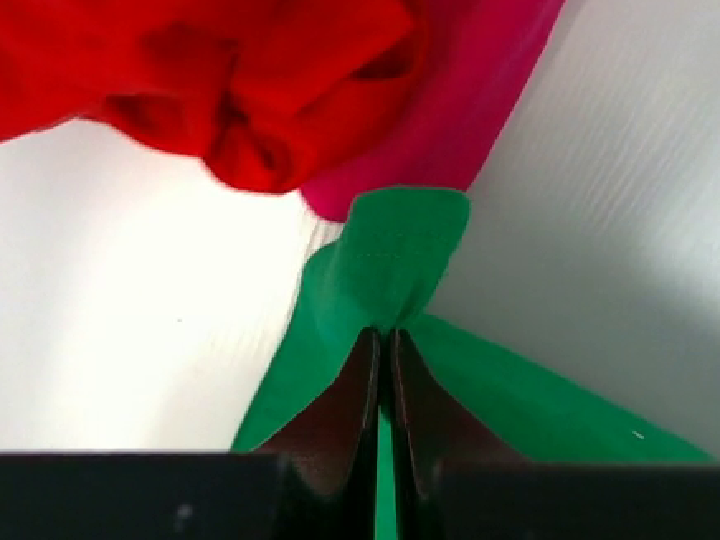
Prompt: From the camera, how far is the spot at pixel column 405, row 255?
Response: about 0.169 m

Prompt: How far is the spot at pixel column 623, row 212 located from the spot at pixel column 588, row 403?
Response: about 0.082 m

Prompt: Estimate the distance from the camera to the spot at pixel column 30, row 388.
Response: about 0.375 m

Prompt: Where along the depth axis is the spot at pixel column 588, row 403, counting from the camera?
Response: about 0.267 m

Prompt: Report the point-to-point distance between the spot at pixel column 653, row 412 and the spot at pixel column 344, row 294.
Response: about 0.167 m

